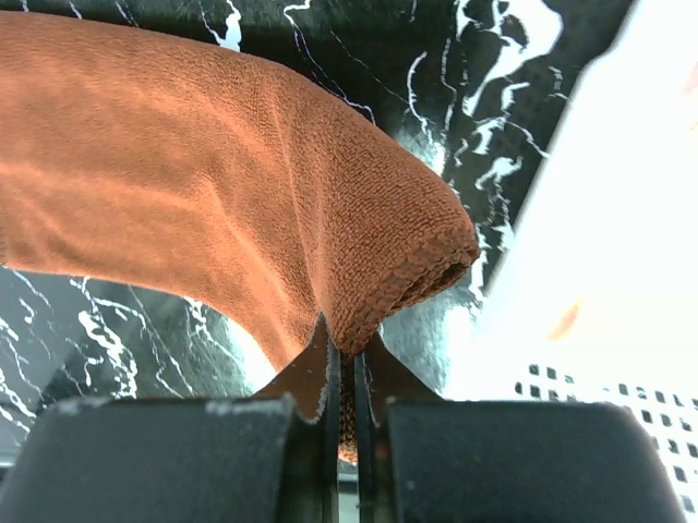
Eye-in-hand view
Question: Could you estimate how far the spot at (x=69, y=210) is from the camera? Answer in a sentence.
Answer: The spot at (x=69, y=210) appears at a camera distance of 243 millimeters.

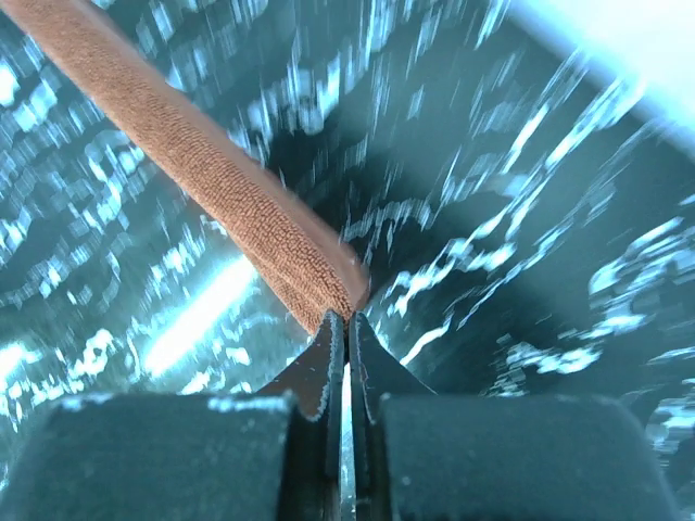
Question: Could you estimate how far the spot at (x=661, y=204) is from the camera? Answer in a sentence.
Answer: The spot at (x=661, y=204) appears at a camera distance of 365 millimeters.

